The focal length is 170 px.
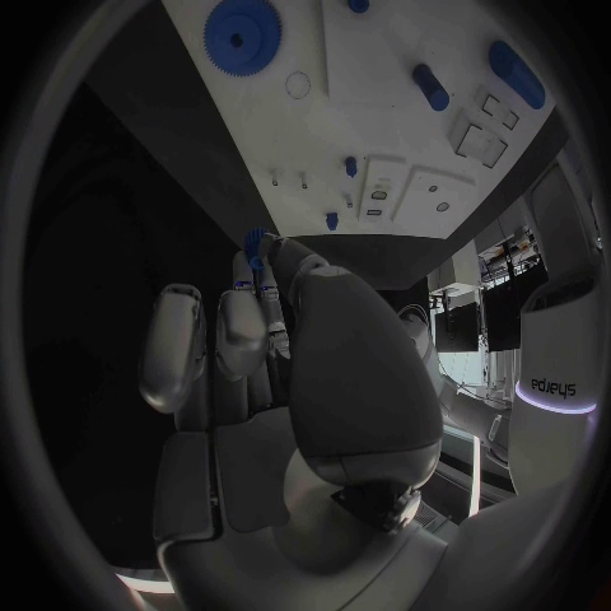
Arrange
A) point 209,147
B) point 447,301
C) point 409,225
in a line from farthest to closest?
point 447,301, point 409,225, point 209,147

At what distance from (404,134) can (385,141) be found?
0.024 metres

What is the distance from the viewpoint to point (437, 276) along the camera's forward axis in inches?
50.43

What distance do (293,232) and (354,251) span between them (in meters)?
0.165

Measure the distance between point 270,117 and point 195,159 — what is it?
0.389 feet

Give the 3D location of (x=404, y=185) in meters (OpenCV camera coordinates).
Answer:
(0.151, -0.142, 0.202)

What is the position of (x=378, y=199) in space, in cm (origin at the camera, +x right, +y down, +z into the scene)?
(11.9, -13.1, 22.9)

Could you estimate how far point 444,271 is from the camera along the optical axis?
1162 mm

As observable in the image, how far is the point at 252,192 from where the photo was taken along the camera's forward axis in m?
0.244

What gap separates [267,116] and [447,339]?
5.987 ft

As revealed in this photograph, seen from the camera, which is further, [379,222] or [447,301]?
[447,301]

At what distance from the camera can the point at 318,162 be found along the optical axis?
7.49 inches

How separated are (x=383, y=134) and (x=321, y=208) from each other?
0.475ft

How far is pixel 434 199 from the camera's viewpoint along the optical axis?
0.660ft

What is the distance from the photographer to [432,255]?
376mm

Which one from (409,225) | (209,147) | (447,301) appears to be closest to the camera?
(209,147)

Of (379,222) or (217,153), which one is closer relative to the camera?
(217,153)

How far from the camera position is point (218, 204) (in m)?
0.262

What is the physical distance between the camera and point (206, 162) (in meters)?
0.182

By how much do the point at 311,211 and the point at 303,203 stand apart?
0.025m

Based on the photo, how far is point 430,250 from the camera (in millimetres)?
354

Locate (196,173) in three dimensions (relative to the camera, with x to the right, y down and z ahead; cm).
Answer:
(-15.5, -15.6, 19.6)
